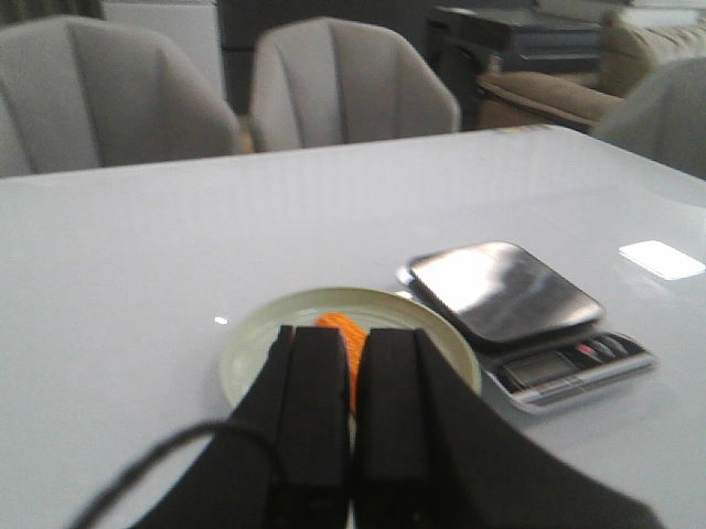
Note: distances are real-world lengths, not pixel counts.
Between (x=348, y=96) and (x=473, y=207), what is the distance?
0.619 meters

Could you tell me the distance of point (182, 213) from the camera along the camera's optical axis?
722mm

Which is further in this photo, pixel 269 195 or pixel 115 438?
pixel 269 195

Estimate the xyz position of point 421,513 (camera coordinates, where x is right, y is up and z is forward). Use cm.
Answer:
(1.0, -3.9, 7.8)

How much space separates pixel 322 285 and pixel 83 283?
248 mm

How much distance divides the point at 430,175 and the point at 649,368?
1.618ft

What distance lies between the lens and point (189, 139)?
1.089m

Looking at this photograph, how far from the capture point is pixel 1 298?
0.539 metres

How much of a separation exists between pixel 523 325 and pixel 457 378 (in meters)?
0.390

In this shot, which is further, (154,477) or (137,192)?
(137,192)

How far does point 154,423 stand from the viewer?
0.400 meters

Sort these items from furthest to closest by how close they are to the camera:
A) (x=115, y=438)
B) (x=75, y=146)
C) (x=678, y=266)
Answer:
(x=75, y=146)
(x=678, y=266)
(x=115, y=438)

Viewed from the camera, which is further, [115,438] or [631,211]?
[631,211]

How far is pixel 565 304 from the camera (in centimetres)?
48.7

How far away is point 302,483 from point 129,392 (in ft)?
1.319

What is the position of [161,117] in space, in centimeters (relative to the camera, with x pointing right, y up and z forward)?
(-38.4, 24.5, 108.6)

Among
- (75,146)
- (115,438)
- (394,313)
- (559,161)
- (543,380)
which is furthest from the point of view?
(75,146)

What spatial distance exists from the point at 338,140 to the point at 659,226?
2.464 ft

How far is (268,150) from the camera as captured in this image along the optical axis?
1.132m

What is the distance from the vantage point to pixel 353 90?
1274mm

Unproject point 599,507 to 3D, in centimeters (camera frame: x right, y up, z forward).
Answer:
(2.8, -3.0, 6.1)

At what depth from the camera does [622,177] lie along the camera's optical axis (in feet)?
2.918

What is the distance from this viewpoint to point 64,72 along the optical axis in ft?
3.389
